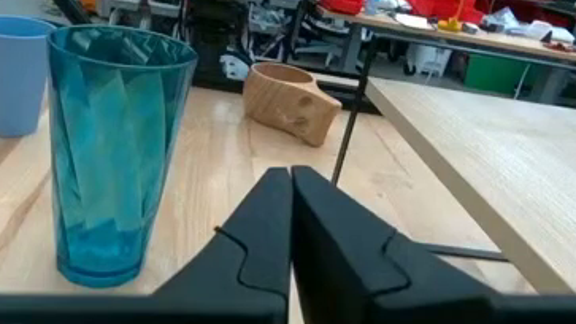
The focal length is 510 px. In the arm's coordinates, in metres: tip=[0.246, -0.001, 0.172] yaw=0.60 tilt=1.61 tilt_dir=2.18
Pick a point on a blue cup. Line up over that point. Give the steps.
Blue cup: at (7, 38)
Where the gripper would land: below the picture
Error right in the picture ≈ -0.207 m
Error up in the picture ≈ 0.354 m
Picture right, in the arm's axes = (cos(yaw), sin(yaw)) = (cos(0.60), sin(0.60)) = (0.825, 0.565)
Picture up, in the arm's axes = (-sin(yaw), cos(yaw)) = (-0.565, 0.825)
Move = error right × picture right + error up × picture up = -0.207 × (0.825, 0.565) + 0.354 × (-0.565, 0.825) = (-0.371, 0.175) m
Goal = tip + move = (0.246, -0.001) + (-0.371, 0.175) = (-0.125, 0.174) m
Distance to move = √((-0.371)² + 0.175²) = 0.410 m
Lined up before moving (within 0.02 m)? 0.410 ≥ 0.02, so no
